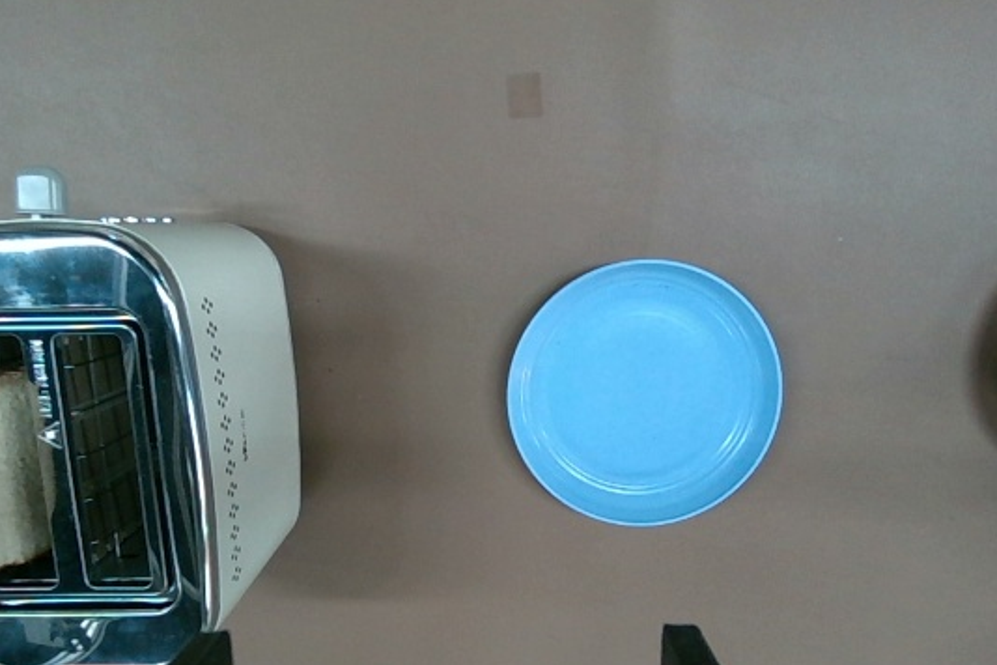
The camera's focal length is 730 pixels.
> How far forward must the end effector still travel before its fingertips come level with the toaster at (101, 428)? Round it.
Roughly 23 centimetres.
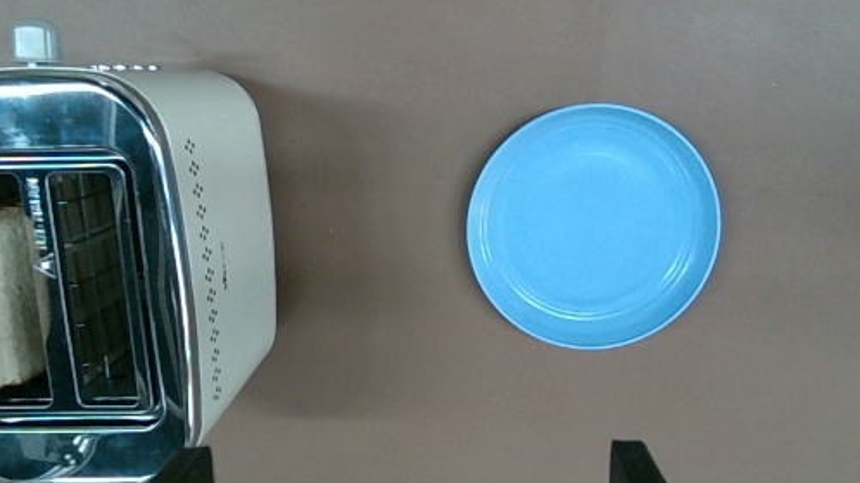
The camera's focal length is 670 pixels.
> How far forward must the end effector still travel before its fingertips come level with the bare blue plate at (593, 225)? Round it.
Roughly 38 centimetres.
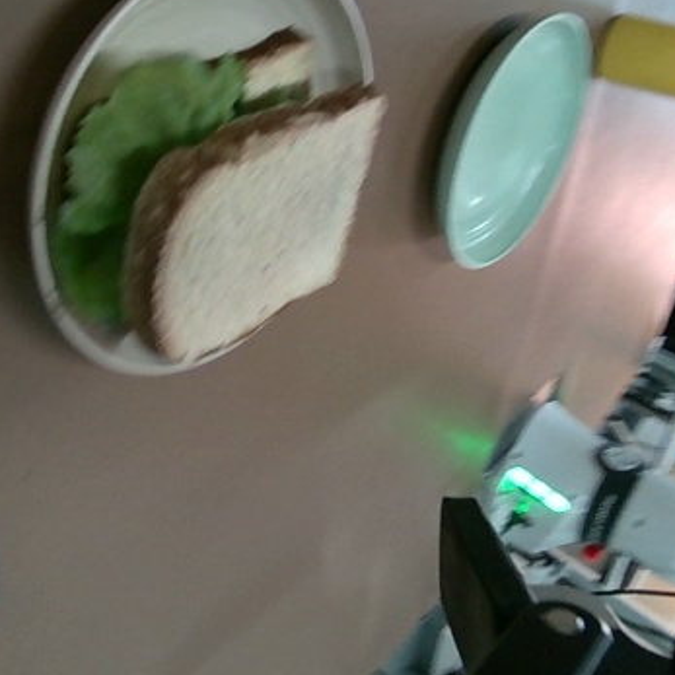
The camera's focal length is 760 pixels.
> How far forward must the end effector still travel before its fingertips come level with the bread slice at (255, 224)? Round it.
Roughly 15 centimetres.
